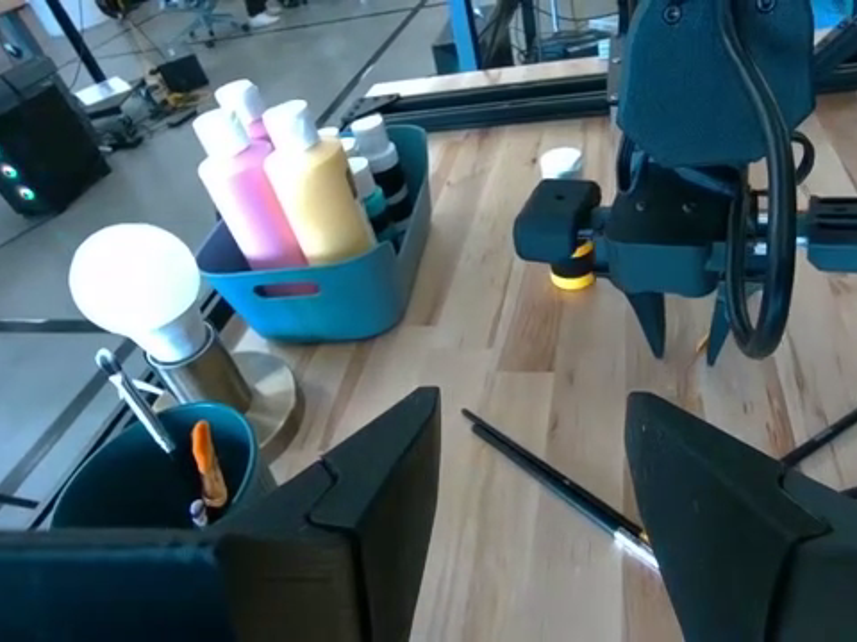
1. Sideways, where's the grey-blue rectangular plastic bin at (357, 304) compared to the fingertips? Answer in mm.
99 mm left
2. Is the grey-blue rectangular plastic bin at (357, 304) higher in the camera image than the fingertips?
Yes
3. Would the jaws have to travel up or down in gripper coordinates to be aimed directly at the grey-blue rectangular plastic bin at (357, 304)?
Down
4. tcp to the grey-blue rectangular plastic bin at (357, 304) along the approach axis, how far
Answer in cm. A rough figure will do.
About 28 cm
